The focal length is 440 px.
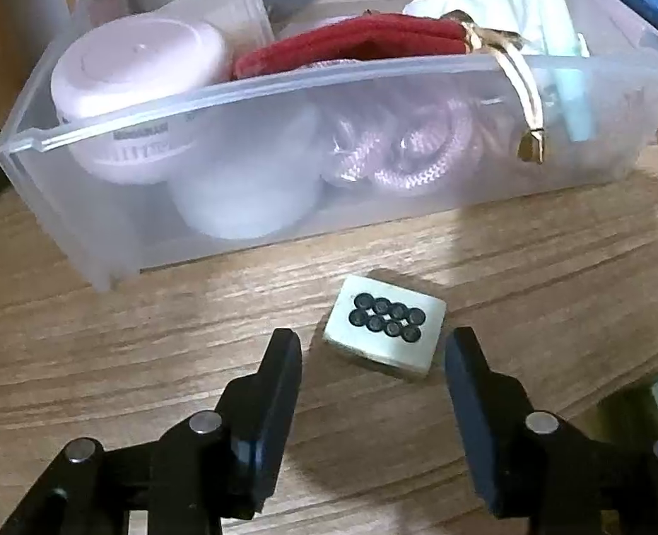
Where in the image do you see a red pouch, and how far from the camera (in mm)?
[354, 46], 101 mm

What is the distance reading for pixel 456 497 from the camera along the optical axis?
11.3 cm

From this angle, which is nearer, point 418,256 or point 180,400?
point 180,400

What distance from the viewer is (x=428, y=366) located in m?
0.12

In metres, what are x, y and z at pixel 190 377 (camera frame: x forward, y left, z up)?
(0.137, 0.046, -0.037)

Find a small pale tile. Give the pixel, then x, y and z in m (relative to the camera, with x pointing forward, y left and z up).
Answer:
(384, 327), at (0.128, -0.016, -0.018)

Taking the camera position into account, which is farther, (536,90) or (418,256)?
(418,256)

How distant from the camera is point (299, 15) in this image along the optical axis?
23.2cm

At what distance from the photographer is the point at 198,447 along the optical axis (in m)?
0.07

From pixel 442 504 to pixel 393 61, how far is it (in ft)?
0.41

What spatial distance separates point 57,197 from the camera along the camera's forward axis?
10.9cm

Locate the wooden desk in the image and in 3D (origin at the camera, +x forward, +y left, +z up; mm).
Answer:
(22, 375), at (135, 120, -44)

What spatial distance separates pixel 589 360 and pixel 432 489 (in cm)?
7.3

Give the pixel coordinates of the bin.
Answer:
(304, 107)

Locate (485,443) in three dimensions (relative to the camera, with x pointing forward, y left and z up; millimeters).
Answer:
(76, -29, -35)

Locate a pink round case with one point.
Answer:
(138, 64)

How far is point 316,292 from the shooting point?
0.15 meters

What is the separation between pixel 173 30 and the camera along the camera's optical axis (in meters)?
0.12

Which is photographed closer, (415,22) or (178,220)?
(415,22)

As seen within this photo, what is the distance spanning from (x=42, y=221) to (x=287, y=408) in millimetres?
94

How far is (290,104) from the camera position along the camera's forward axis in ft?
0.35

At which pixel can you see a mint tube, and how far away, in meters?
[570,85], 0.117 meters

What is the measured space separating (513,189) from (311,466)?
0.432ft
